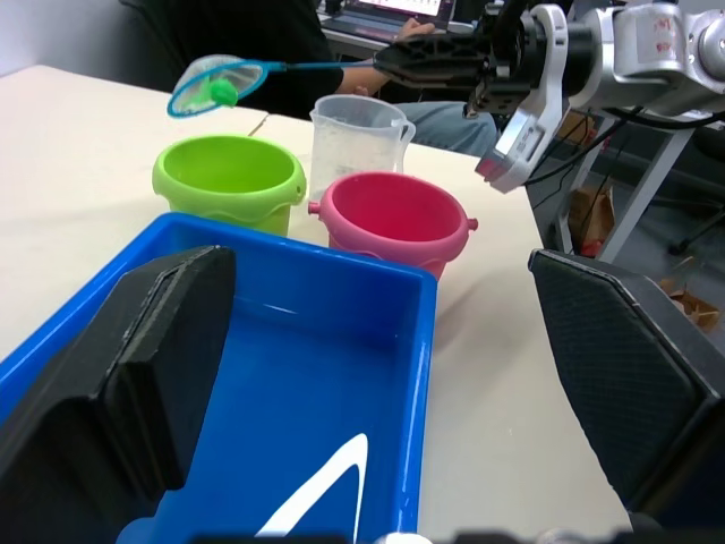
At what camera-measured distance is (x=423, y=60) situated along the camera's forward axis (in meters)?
0.315

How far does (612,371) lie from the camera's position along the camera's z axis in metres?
0.071

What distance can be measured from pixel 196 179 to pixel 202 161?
1.7 centimetres

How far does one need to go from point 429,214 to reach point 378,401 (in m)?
0.173

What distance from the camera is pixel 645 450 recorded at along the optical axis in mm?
64

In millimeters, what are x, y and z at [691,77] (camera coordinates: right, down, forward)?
(220, -130, 295)

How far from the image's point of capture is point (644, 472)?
65 millimetres

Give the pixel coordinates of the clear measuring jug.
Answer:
(355, 134)

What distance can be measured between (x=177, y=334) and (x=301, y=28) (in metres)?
0.968

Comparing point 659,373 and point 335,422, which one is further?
point 335,422

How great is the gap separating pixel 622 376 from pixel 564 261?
0.089ft

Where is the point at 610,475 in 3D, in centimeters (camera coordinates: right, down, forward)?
(4.1, 3.4, 7.3)

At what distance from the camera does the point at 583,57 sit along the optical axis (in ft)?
1.013

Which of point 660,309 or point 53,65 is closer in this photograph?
point 660,309

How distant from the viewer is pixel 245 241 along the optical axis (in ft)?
1.024

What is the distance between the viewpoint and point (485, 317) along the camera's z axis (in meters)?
0.393

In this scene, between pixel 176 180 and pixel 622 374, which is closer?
pixel 622 374

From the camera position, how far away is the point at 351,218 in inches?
15.55
